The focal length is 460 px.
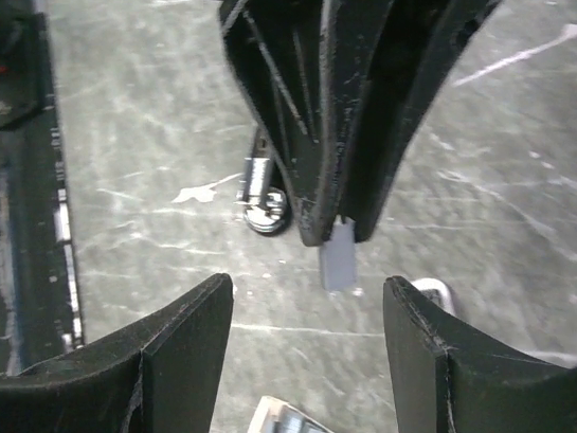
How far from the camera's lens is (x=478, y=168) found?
11.68 inches

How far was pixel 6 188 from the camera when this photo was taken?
44.5 centimetres

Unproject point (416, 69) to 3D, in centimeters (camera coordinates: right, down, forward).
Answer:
(3.7, -4.2, 12.9)

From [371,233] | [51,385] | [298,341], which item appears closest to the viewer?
[51,385]

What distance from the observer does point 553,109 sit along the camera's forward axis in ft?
0.946

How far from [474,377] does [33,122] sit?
49.1 centimetres

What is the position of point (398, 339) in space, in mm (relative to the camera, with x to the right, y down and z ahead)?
(29, 32, 117)

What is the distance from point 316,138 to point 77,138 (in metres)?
0.355

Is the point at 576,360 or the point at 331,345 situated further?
the point at 331,345

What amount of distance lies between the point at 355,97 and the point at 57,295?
1.170 feet

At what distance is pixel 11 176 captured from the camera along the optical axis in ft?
1.470

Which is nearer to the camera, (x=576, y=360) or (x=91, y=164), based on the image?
(x=576, y=360)

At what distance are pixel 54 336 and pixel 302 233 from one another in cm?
31.1

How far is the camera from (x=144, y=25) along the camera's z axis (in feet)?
1.442

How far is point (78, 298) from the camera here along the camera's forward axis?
15.38 inches

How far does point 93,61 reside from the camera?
45.2cm

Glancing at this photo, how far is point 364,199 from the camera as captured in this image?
0.158 metres

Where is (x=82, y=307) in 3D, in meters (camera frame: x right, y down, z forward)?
(-0.168, 0.075, 0.387)

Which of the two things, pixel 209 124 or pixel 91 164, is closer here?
pixel 209 124

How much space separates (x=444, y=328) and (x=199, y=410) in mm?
63

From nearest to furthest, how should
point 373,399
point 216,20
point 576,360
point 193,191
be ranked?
1. point 576,360
2. point 373,399
3. point 193,191
4. point 216,20

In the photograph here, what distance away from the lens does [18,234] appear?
0.428 m
